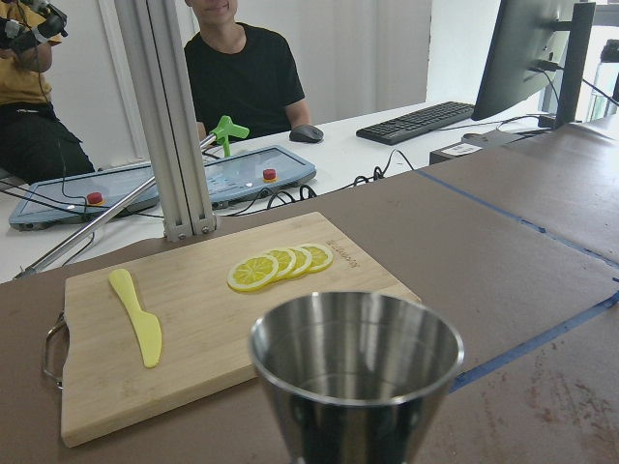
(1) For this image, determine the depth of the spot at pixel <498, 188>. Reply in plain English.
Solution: 70.6 cm.
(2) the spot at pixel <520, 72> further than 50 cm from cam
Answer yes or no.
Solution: Yes
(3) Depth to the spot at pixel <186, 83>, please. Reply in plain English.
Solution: 53.1 cm from the camera.
